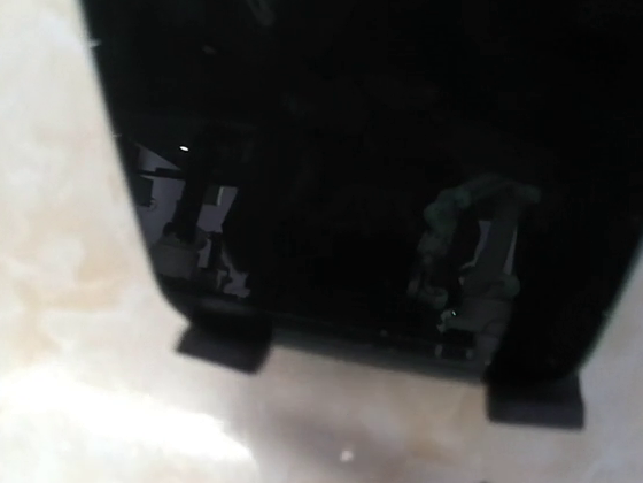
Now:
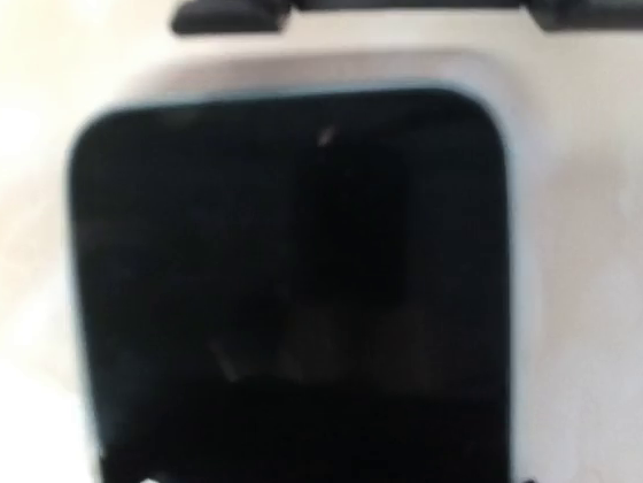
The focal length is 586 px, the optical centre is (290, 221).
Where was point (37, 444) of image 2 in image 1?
[31, 61]
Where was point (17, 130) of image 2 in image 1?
out of view
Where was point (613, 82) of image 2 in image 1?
out of view
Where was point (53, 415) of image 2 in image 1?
[48, 33]
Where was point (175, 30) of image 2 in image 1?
out of view
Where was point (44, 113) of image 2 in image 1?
out of view
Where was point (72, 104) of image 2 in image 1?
out of view
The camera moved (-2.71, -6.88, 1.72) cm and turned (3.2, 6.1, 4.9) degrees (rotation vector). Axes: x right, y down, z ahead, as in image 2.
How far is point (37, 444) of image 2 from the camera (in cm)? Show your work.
In image 1: (31, 61)
Lens distortion: too large to triangulate
Estimated depth ≈ 10.6 cm
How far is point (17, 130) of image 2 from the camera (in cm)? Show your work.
In image 1: out of view, so can't triangulate
Estimated depth ≈ 10.6 cm
